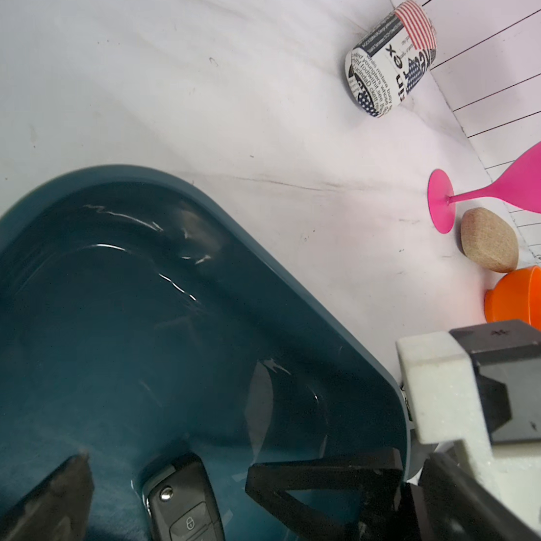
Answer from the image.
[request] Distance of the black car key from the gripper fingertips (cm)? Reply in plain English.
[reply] Approximately 9.2 centimeters.
